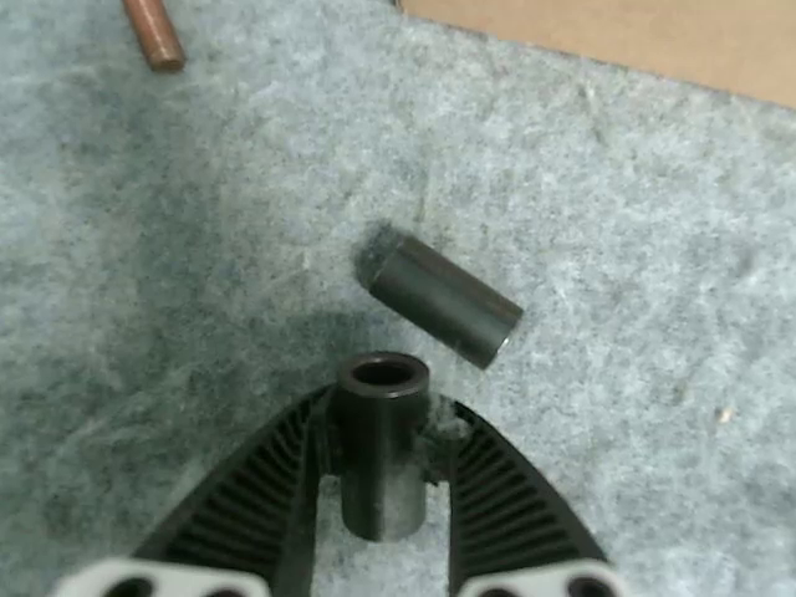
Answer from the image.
Q1. Is the spare sleeve @ (447, 301) too wide relative to a 1.4 inches gripper opening? (yes/no)
A1. no

Q2. Relative to the photo, should the held sleeve @ (379, 479) be pushed down or up so it arrives at the spare sleeve @ (447, 301)?
A2. up

